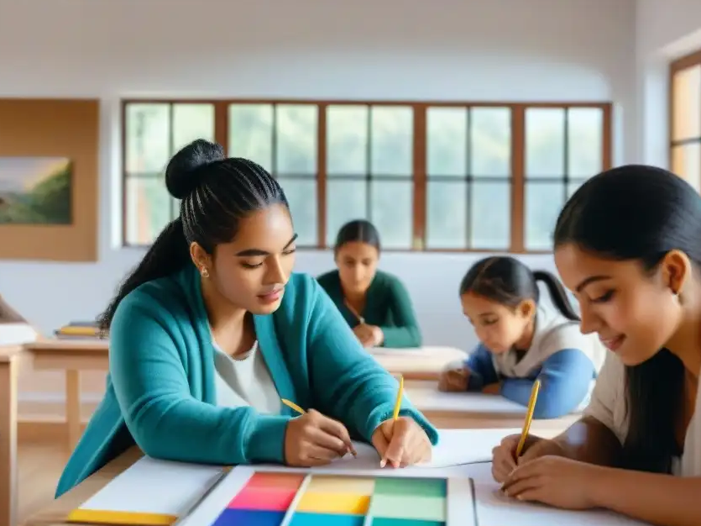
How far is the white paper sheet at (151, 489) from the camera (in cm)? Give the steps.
Edges: (80, 506), (222, 468)
Physical size ≈ 19.0 cm
Apparent size = √((222 − 80)² + (506 − 468)²) = 147 px
Focal length ≈ 840 px
Distance = focal length × physical size / apparent size = 840 × 19.0 / 147 = 108.6 cm
